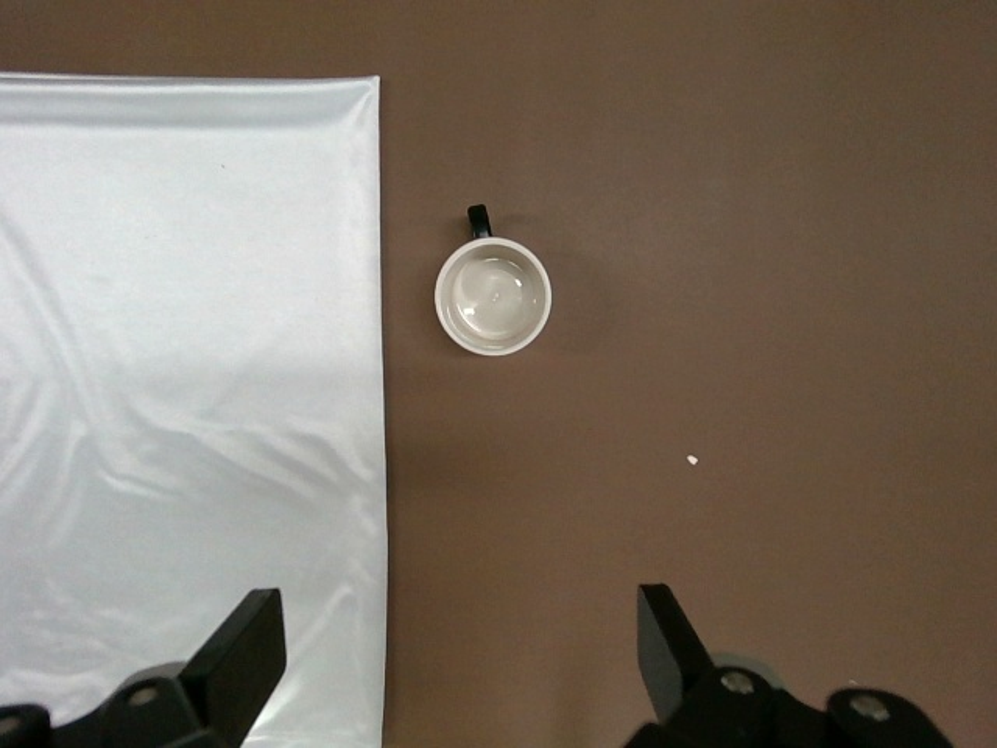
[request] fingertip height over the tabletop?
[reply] ~17.1 inches
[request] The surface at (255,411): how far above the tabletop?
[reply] ~0.0 inches
